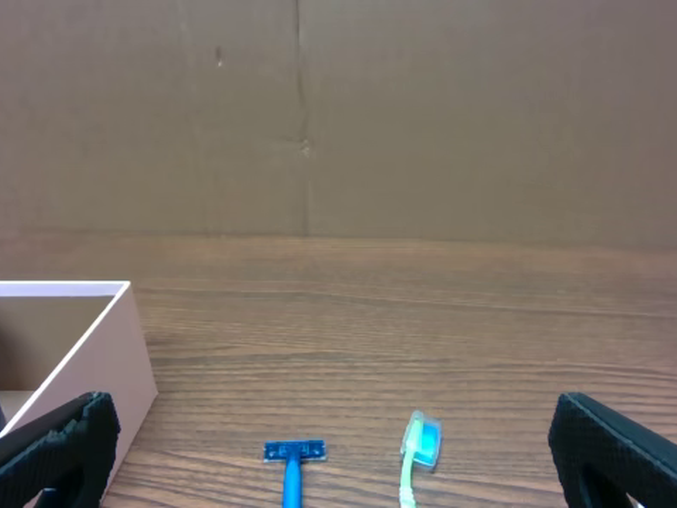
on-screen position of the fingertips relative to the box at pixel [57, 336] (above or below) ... below
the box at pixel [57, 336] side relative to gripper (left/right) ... left
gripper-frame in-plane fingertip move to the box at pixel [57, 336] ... 0.203 m left and 0.127 m down
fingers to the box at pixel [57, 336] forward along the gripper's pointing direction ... 0.209 m
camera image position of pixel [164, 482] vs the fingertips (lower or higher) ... lower
